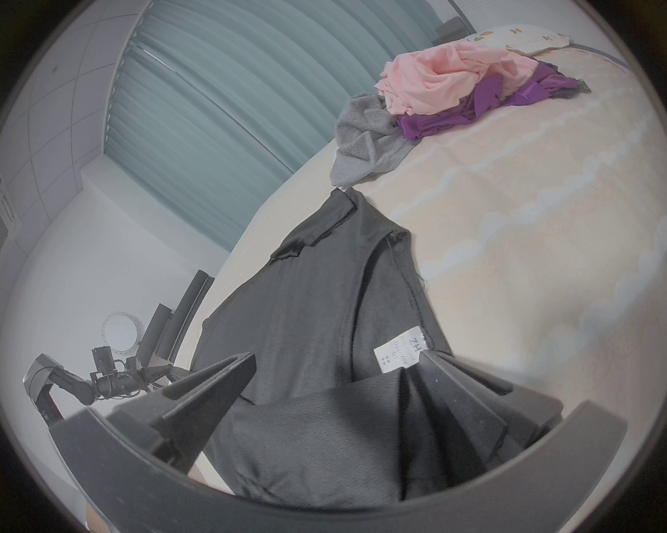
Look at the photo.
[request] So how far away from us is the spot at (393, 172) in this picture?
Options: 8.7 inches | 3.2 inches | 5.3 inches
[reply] 8.7 inches
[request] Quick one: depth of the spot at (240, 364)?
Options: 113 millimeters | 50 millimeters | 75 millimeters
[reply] 75 millimeters
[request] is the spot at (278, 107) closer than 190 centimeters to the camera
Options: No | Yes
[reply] Yes
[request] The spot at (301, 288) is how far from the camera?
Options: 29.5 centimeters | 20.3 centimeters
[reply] 20.3 centimeters
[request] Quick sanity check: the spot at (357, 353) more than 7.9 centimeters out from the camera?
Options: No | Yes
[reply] Yes
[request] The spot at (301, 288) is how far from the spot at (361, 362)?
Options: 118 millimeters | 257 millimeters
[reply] 118 millimeters
